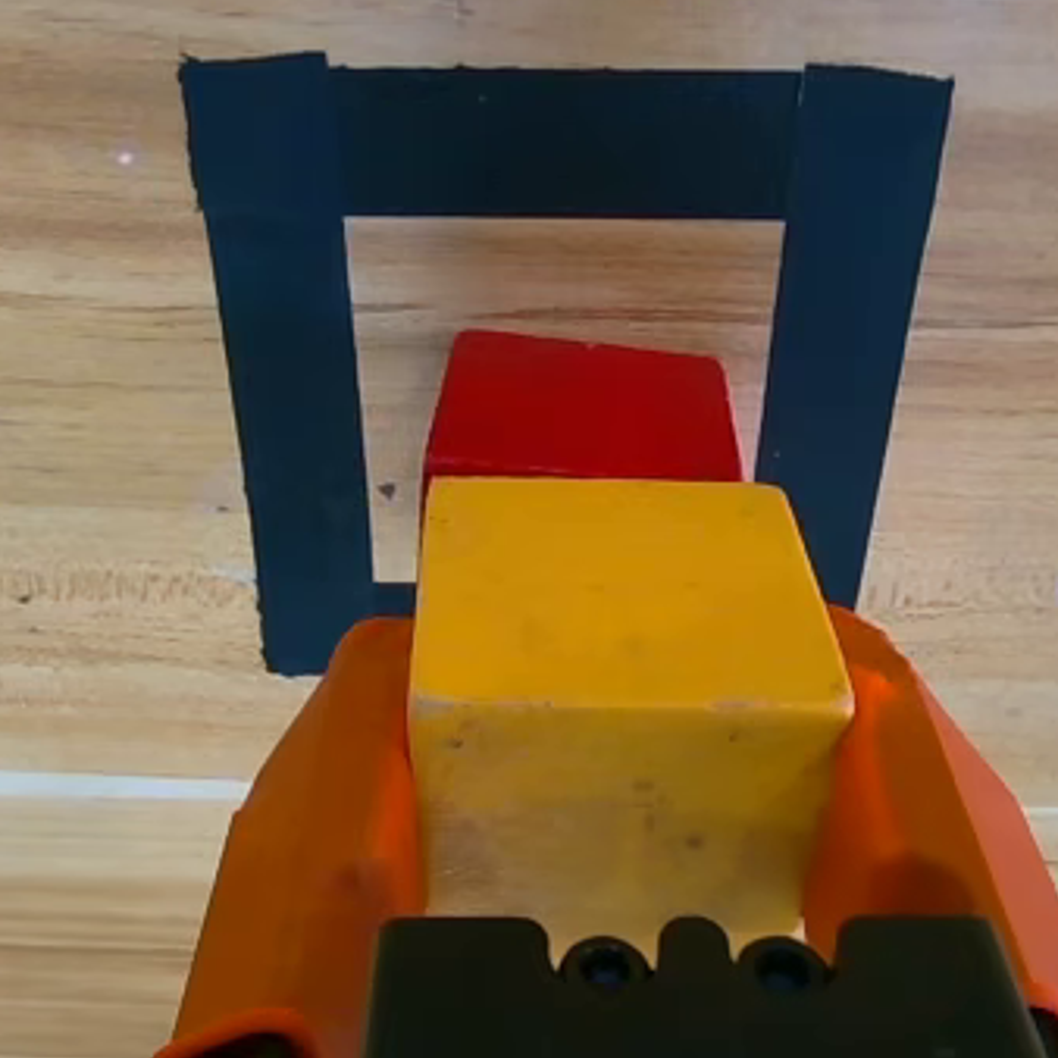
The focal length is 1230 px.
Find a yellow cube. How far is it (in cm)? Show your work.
Position in the image: (627, 690)
Opposite edges: (411, 716), (849, 716)
Size in the image = 849 − 411 = 438 px
Actual size ≈ 4.0 cm
Depth = focal length × actual size / size in the image = 1230 × 4.0 / 438 = 11.2 cm
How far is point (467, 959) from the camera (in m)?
0.076
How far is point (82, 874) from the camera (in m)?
0.252
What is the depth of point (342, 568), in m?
0.208
